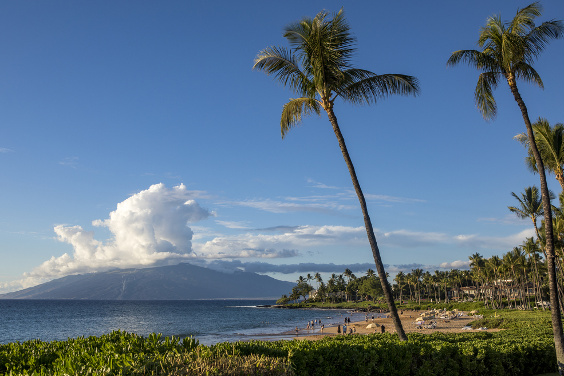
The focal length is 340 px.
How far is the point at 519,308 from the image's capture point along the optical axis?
64.4m

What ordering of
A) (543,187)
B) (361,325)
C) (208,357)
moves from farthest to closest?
(361,325), (543,187), (208,357)

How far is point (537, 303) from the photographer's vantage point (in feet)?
212

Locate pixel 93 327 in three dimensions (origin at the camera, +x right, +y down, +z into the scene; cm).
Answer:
(-3732, 2757, 6738)

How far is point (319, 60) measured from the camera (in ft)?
39.2

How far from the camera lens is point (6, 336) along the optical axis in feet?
178

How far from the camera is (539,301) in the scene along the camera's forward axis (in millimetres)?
68956

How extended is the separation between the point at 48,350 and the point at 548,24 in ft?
54.2

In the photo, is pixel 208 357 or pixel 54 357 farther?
pixel 54 357

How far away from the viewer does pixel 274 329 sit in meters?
60.2

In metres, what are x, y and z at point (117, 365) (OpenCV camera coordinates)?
(-2.14, 2.31, 4.44)

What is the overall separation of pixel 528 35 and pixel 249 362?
1352 centimetres

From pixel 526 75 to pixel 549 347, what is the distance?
979cm

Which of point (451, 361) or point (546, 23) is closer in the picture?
point (451, 361)

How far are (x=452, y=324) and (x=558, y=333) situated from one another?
1832 inches

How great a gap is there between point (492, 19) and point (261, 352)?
12.9 meters

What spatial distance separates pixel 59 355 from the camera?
599 centimetres

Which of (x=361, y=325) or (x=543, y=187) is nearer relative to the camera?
(x=543, y=187)

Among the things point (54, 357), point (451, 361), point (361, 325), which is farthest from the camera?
point (361, 325)

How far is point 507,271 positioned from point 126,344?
83.4 meters

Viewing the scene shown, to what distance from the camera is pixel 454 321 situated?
5481 centimetres

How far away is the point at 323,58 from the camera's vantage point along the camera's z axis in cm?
1202

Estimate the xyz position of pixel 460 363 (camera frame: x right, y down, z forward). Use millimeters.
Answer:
(5151, 5062, 9832)
